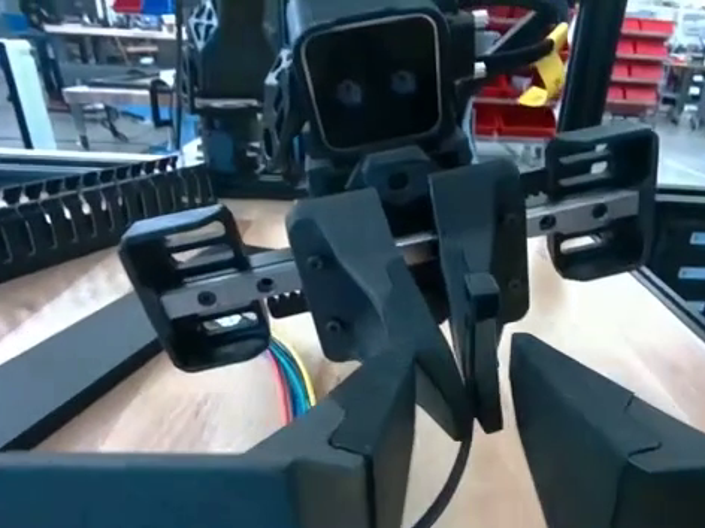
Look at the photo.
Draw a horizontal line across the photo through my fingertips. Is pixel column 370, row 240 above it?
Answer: Yes.
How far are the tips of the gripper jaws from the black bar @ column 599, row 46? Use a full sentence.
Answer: The separation between the fingertips and the black bar @ column 599, row 46 measures 44.9 cm.
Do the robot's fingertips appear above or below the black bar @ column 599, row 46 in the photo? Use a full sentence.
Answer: In the photo, the robot's fingertips are below the black bar @ column 599, row 46.
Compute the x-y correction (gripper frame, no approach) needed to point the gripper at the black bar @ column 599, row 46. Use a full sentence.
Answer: To center the black bar @ column 599, row 46 on the tool axis, the gripper moves 16.3 cm right and 10.2 cm up.
